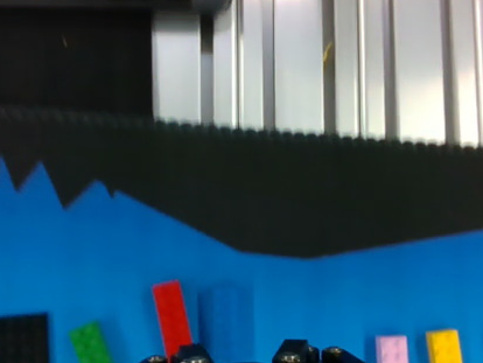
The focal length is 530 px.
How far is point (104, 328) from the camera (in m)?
0.317
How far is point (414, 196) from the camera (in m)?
0.342
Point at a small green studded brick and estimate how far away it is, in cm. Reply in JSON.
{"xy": [90, 349], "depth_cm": 30.7}
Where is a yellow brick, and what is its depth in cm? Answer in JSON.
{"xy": [445, 356], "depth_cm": 32.6}
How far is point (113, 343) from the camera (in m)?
0.317
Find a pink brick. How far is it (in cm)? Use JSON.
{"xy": [392, 353], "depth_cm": 32.2}
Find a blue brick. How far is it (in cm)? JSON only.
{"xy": [228, 319], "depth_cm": 32.4}
